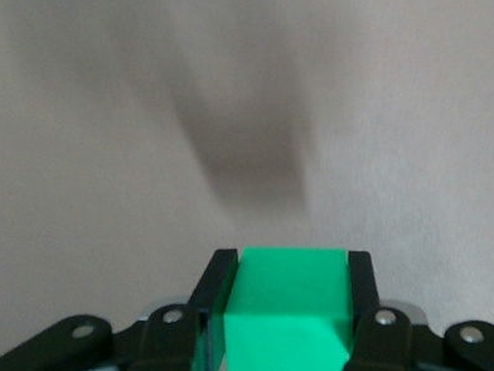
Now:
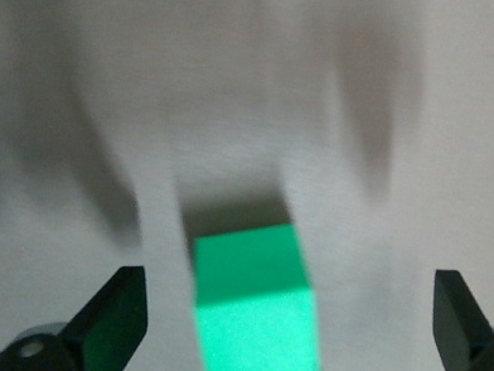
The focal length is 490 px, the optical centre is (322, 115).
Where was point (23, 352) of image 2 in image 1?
on the gripper
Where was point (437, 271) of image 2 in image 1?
on the gripper
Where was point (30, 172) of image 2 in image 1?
out of view
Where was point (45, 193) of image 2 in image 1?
out of view
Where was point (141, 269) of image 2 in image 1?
on the gripper
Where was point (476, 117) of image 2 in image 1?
out of view
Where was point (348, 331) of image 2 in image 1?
out of view
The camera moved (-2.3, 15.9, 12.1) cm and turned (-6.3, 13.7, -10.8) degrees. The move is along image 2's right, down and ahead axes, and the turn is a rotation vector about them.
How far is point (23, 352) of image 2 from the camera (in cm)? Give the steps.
Same point in image 1: it moves with the camera, so can't triangulate
Depth: about 10.2 cm
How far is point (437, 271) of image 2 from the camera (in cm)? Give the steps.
Same point in image 1: it moves with the camera, so can't triangulate
Depth: about 14.6 cm
